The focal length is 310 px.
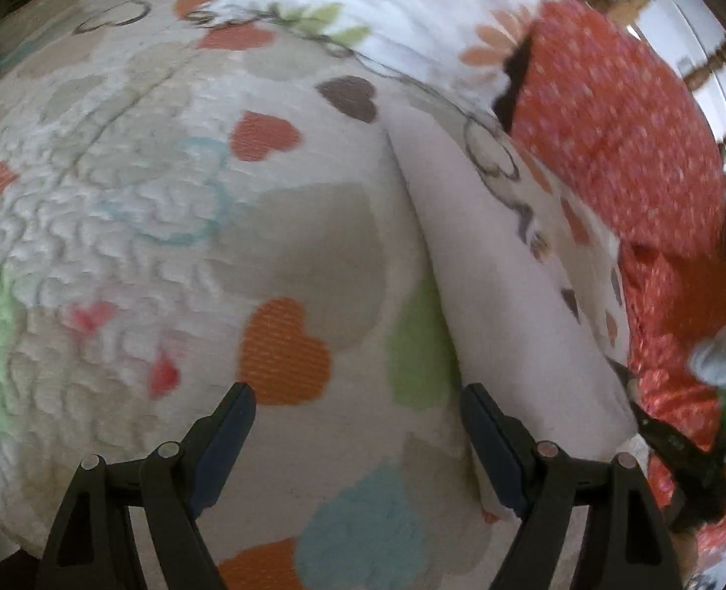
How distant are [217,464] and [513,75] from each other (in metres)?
0.562

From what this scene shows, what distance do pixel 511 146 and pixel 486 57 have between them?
0.146 meters

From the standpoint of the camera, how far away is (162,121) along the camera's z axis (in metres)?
0.169

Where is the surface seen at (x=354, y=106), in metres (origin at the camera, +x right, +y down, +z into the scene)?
(-0.008, -0.187, 0.260)

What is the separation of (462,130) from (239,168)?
0.914 ft

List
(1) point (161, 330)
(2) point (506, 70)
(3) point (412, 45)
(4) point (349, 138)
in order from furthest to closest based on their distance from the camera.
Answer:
1. (2) point (506, 70)
2. (3) point (412, 45)
3. (4) point (349, 138)
4. (1) point (161, 330)

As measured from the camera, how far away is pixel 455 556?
5.61 inches

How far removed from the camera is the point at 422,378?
18.1 cm

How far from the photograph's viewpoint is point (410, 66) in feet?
0.986

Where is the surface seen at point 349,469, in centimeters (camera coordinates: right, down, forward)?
(-0.7, 9.0, 14.0)

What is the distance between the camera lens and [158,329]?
12.7 cm

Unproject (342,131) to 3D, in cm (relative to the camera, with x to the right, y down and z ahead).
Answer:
(-1.7, -14.3, 23.9)

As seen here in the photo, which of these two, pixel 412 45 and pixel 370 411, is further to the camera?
pixel 412 45

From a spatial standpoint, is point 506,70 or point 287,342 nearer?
point 287,342

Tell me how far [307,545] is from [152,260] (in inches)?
6.91

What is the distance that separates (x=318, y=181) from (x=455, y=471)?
0.724 feet

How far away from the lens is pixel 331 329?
17.0 centimetres

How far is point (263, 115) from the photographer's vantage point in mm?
213

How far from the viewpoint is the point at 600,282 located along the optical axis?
390mm

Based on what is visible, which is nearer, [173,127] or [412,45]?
[173,127]

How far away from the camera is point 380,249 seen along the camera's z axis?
8.00 inches

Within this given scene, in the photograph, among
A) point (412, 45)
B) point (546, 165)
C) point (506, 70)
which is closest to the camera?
point (412, 45)

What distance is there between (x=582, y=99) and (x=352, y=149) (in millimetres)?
443
